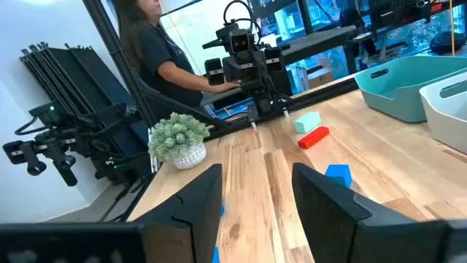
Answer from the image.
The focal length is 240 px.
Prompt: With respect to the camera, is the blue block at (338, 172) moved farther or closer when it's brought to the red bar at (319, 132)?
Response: Farther.

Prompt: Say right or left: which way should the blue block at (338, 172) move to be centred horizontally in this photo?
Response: Left.

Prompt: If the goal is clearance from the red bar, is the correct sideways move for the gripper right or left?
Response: Left.

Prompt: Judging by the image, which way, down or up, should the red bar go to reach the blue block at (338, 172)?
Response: Down.

